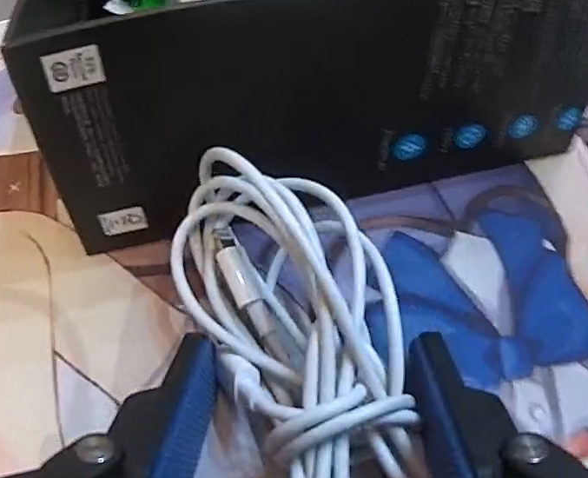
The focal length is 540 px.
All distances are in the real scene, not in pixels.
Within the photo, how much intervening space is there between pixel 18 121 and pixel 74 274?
0.09 metres

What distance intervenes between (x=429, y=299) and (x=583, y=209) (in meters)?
0.07

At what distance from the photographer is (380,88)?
0.14 m

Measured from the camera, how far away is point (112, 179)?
13.6 cm

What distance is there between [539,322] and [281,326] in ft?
0.25

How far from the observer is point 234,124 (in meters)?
0.14

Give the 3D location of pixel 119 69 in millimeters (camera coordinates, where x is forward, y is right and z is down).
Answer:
(113, -40, -38)

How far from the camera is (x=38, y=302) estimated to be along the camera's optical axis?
0.478 ft

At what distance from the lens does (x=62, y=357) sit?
135 mm

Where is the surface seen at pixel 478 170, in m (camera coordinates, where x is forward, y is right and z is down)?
(0.177, 0.064, -0.023)

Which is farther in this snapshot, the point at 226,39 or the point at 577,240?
the point at 577,240

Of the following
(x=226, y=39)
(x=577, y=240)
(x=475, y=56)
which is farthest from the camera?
(x=577, y=240)

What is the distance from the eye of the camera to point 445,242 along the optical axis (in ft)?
0.52

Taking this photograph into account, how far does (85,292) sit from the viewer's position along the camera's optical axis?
14.8 centimetres

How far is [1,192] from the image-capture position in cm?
17.3

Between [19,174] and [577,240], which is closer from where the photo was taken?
[577,240]

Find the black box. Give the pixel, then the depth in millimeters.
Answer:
[319, 83], 132 millimeters

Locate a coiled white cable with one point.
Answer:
[319, 327]

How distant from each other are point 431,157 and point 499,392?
7.7 cm
